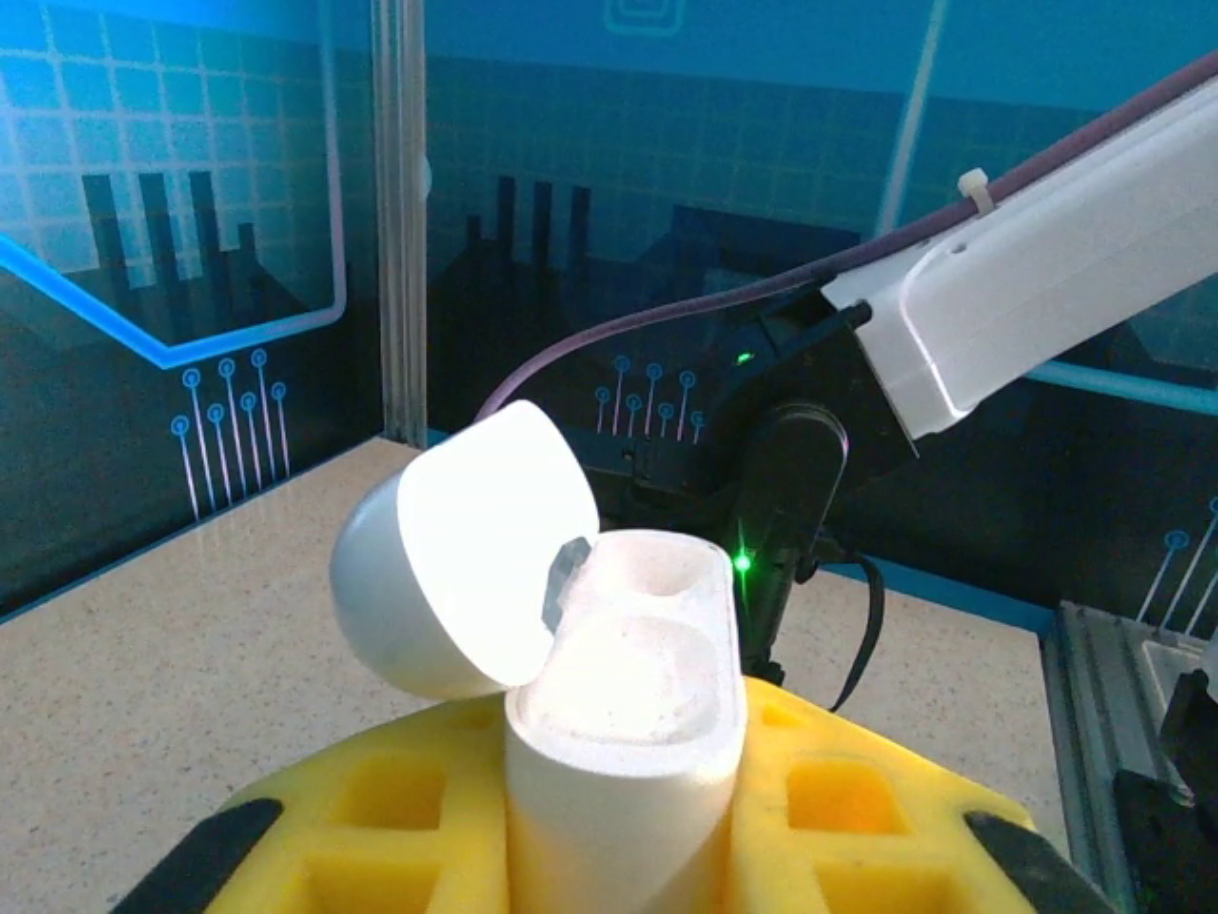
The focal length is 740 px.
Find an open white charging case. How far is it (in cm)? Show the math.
Location: (628, 686)
Edge pixels: (438, 446), (716, 876)
Apparent span = √((716 - 438)² + (876 - 446)²) = 512 px
True span ≈ 4.8 cm
Depth = focal length × true span / apparent span = 740 × 4.8 / 512 = 6.9 cm
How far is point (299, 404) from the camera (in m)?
0.77
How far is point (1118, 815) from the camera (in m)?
0.45
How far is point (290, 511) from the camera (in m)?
0.70
